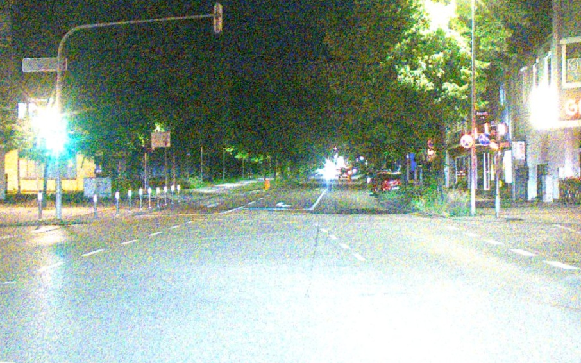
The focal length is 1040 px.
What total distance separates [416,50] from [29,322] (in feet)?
95.6

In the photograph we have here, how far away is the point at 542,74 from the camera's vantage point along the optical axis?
44400 millimetres

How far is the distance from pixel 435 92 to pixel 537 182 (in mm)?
13462

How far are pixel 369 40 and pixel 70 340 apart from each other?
107 feet

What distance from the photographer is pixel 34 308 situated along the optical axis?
11.6 m

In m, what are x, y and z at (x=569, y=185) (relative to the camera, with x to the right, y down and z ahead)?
(10.80, 0.14, 39.84)

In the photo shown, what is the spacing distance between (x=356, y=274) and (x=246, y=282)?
1.99m

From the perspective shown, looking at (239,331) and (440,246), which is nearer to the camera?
(239,331)

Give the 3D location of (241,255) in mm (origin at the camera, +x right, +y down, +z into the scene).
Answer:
(-892, 1274, 18852)

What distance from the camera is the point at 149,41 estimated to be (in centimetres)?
5823

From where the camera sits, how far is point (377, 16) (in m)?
40.3

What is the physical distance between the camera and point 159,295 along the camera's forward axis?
41.7 feet

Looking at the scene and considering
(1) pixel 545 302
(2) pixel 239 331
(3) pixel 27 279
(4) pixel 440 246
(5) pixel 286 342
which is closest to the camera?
(5) pixel 286 342

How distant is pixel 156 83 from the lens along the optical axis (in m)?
58.8

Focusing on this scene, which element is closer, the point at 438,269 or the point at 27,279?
the point at 27,279

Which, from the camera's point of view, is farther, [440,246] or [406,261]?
[440,246]

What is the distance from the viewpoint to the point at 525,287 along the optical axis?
14069mm

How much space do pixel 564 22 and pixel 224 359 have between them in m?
34.3

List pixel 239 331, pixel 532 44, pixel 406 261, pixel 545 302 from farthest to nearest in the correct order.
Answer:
pixel 532 44 → pixel 406 261 → pixel 545 302 → pixel 239 331

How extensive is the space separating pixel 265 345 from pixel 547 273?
26.2ft

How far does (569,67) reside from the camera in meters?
39.9

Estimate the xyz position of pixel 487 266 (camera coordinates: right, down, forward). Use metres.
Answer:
(3.30, 1.35, 17.25)

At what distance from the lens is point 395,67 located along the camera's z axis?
3911cm
